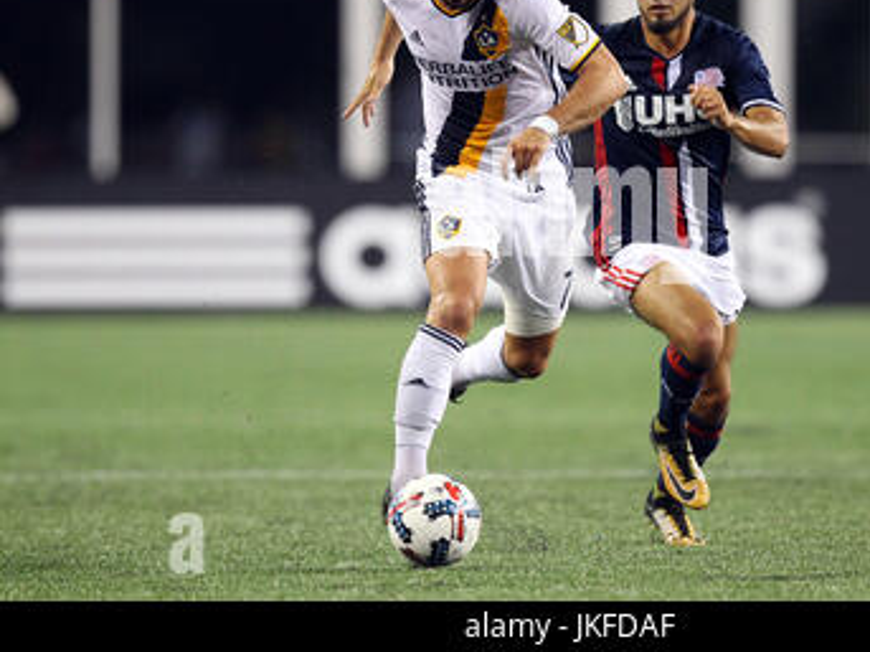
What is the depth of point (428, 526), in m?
12.492
